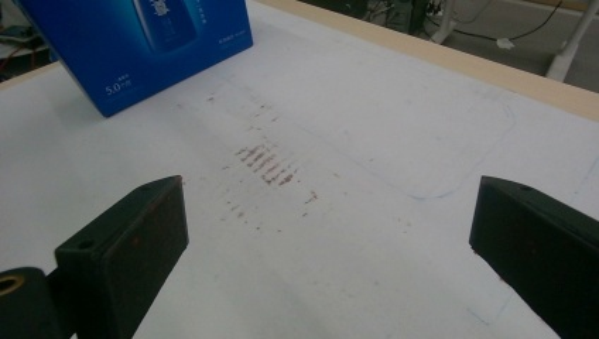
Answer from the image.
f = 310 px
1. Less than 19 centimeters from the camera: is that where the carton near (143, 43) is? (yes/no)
no
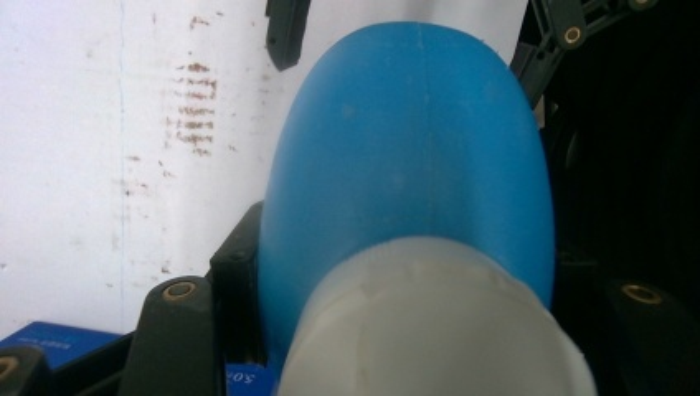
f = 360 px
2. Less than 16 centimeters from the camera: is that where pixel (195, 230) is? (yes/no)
no
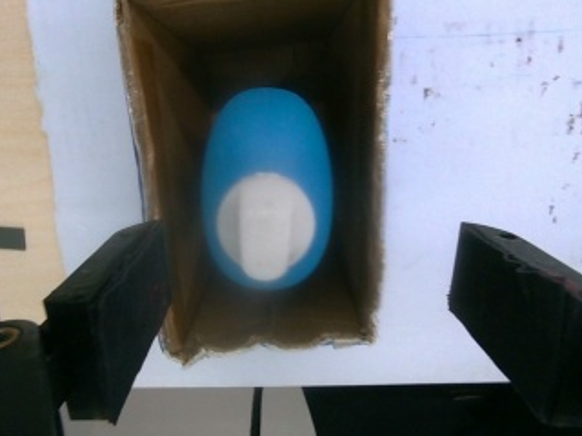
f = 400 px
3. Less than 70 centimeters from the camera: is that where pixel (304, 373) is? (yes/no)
yes
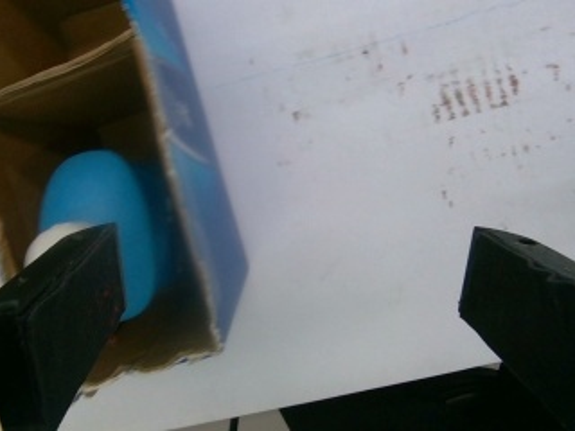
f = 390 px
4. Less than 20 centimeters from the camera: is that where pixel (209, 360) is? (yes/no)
no
